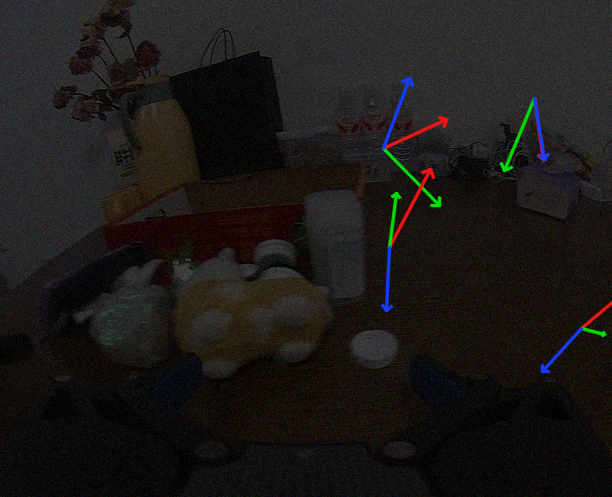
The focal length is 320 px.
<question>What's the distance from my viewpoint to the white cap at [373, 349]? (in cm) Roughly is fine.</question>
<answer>About 20 centimetres</answer>
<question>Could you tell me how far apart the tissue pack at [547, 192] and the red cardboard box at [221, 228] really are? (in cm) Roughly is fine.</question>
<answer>About 48 centimetres</answer>
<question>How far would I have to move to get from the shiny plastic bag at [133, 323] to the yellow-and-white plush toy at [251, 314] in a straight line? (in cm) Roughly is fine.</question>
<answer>About 8 centimetres</answer>
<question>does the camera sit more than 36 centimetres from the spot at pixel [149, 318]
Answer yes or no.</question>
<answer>No</answer>
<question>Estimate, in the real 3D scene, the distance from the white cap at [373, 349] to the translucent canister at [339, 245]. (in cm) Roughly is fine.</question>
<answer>About 8 centimetres</answer>
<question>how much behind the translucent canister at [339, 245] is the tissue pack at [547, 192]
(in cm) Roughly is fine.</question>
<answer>About 16 centimetres</answer>
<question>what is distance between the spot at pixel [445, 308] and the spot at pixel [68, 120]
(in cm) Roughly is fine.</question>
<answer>About 123 centimetres</answer>
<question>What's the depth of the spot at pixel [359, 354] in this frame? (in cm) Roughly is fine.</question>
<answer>About 19 centimetres</answer>
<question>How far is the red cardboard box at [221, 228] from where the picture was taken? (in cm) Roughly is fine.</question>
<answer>About 32 centimetres</answer>
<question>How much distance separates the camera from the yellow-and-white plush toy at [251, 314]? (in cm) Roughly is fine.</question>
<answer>About 19 centimetres</answer>
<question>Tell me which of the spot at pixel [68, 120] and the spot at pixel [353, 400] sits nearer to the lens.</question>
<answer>The spot at pixel [353, 400]</answer>
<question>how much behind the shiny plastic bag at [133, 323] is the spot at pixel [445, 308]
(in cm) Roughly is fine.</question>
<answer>About 5 centimetres</answer>
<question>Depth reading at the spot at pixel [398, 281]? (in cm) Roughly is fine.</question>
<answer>About 29 centimetres</answer>
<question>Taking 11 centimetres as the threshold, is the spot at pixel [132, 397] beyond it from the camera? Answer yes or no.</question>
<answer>No</answer>
